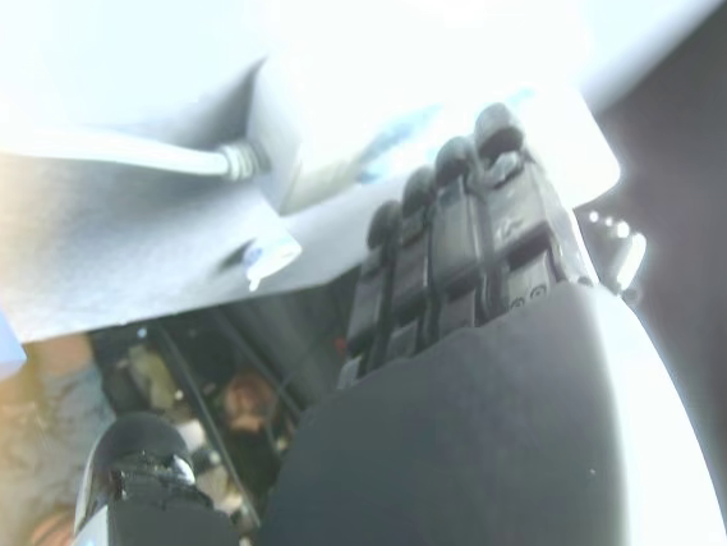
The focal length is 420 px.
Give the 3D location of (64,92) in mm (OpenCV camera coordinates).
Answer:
(-72, -44, 107)

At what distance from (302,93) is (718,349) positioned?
30.50 inches

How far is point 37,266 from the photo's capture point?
174 mm

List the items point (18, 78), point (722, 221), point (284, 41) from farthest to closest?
point (722, 221), point (284, 41), point (18, 78)

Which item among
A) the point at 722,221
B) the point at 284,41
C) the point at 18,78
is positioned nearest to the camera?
the point at 18,78

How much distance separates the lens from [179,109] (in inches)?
5.30

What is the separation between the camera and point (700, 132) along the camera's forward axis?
59.6 centimetres

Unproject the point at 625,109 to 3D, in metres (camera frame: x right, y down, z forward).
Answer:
(0.434, -0.272, 0.677)

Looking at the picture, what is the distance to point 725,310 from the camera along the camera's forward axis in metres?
0.609

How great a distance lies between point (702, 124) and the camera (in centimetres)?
59.2

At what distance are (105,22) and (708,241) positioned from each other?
78.5cm

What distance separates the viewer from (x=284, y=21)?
12.3 centimetres

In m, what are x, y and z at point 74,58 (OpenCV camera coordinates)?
(-0.065, -0.049, 0.100)

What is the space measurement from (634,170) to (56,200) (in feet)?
2.590

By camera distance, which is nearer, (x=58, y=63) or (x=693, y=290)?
(x=58, y=63)

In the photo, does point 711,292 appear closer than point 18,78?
No

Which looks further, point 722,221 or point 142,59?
point 722,221

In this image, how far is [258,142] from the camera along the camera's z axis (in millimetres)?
153

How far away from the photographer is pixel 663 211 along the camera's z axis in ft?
2.156

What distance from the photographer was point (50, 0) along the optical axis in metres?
0.085

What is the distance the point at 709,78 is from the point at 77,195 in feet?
2.491

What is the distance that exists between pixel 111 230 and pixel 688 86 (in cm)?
75.6

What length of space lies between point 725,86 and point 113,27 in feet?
2.455
